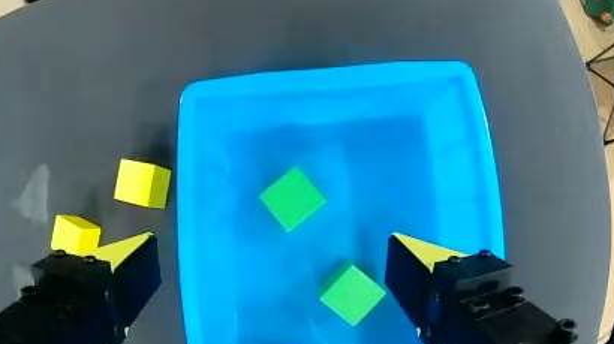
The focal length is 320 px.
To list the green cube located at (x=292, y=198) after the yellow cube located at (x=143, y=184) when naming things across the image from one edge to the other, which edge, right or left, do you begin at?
left

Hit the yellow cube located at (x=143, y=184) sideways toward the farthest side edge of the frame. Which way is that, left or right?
right

